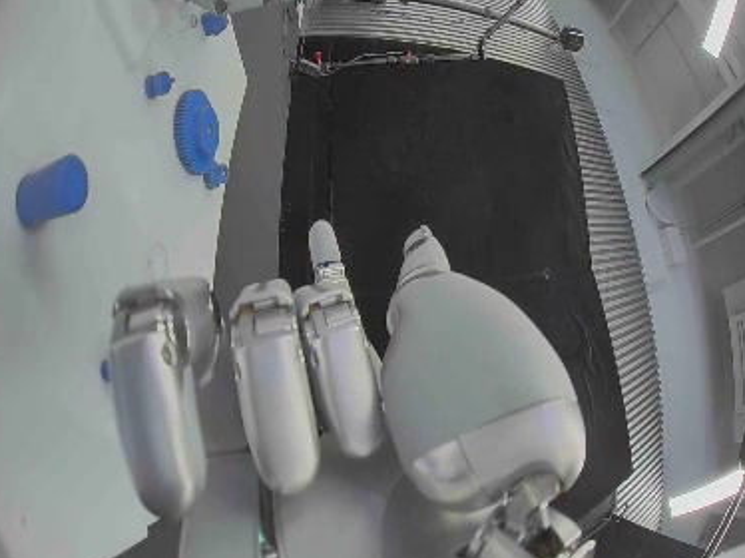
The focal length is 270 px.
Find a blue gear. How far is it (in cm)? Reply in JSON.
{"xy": [194, 122], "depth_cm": 17.1}
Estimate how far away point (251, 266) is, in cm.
36.3
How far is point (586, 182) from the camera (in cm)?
128.8
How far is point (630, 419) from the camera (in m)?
1.061
